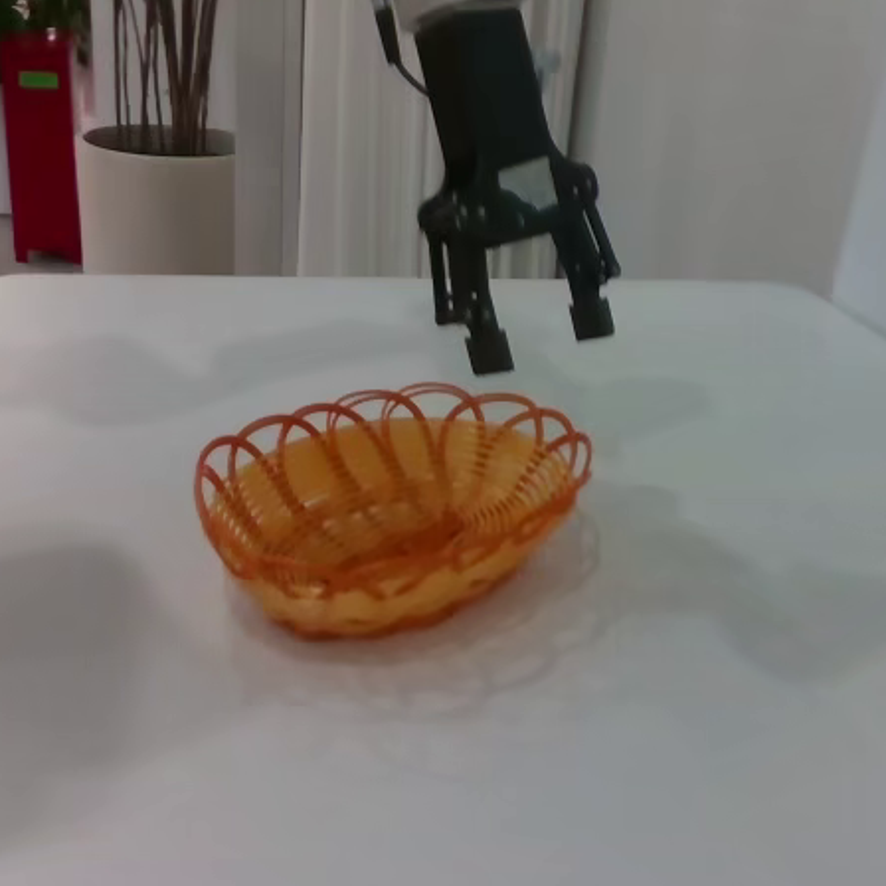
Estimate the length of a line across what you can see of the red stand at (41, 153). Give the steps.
Physical size ≈ 58.1 cm
Edge pixels: (34, 35), (47, 252)
Size in pixels = √((47 − 34)² + (252 − 35)²) = 217 px
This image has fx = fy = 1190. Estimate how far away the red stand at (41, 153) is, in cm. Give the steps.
Distance = focal length × physical size / size in pixels = 1190 × 58.1 / 217 = 318.6 cm
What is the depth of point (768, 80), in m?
1.012
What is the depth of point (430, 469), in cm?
51.3
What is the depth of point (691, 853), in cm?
34.4
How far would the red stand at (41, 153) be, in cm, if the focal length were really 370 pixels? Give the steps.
Distance = focal length × physical size / size in pixels = 370 × 58.1 / 217 = 99.1 cm
